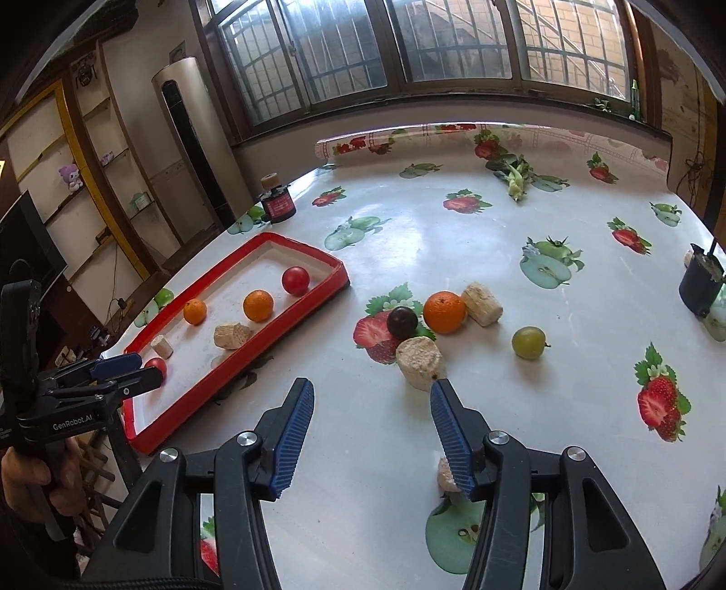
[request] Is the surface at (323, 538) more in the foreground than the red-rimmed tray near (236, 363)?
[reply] yes
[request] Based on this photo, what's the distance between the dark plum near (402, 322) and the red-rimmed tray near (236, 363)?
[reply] approx. 154 millimetres
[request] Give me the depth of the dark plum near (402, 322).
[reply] approx. 231 millimetres
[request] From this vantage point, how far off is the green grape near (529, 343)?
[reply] approx. 187 millimetres
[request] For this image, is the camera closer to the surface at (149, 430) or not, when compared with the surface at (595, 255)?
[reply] yes
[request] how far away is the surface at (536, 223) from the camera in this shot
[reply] approx. 317 millimetres
